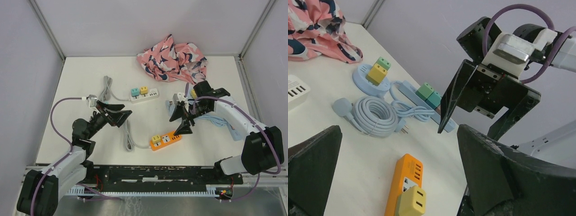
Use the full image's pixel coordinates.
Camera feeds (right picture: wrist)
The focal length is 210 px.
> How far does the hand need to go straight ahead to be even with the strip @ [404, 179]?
About 52 millimeters along the axis.
